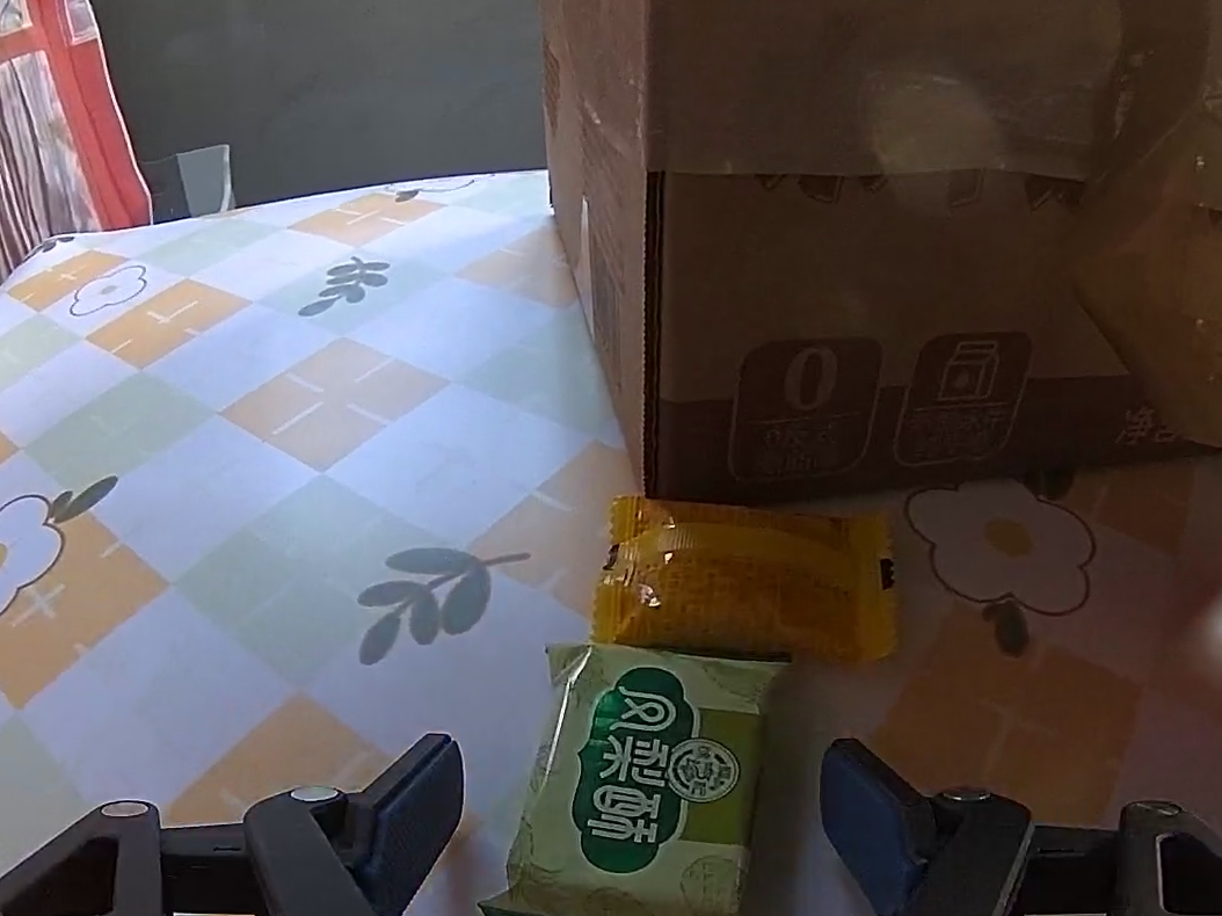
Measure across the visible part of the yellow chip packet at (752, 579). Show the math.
Physical span: about 6.8 cm
Endpoints: (603, 569), (892, 590)
Span in pixels = sqrt((892 - 603)^2 + (590 - 569)^2) = 290 px
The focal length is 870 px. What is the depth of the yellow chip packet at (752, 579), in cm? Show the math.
Depth = focal length * physical span / span in pixels = 870 * 6.8 / 290 = 20.4 cm
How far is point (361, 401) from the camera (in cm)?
25.9
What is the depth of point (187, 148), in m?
1.126
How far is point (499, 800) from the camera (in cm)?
16.7
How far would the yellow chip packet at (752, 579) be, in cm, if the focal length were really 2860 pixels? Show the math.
Depth = focal length * physical span / span in pixels = 2860 * 6.8 / 290 = 67.1 cm
